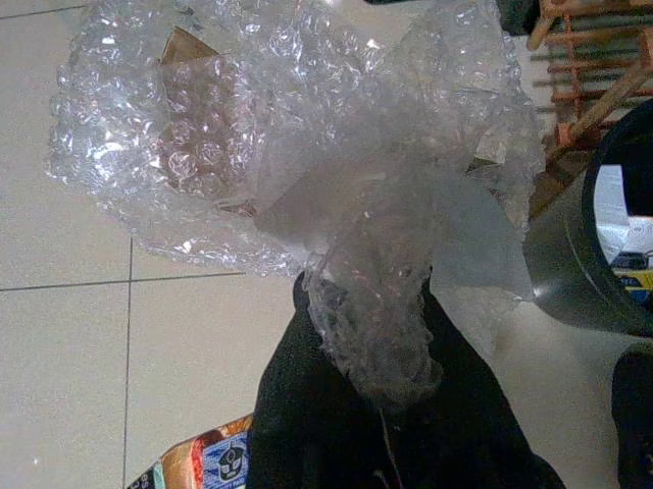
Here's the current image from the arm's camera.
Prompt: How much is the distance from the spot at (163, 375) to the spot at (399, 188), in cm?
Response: 69.6 cm

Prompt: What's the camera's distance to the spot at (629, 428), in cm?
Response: 56.5 cm

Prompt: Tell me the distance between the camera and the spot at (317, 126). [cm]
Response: 9.9 cm

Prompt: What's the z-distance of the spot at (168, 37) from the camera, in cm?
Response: 11.9 cm

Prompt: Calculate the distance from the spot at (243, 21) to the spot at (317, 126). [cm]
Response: 4.4 cm

